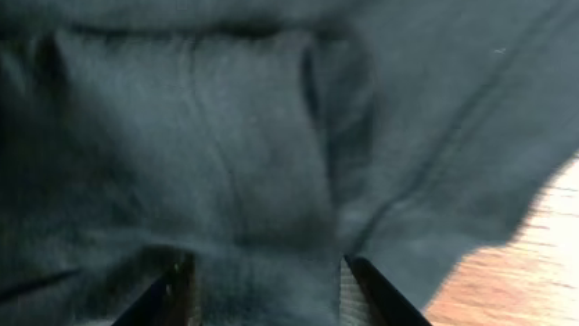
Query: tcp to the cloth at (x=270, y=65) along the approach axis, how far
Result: About 1.4 centimeters.
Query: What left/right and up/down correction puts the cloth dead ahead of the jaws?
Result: Left: 0.2 centimeters, then up: 4.2 centimeters.
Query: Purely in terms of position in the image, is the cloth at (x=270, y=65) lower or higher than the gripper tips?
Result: Higher.
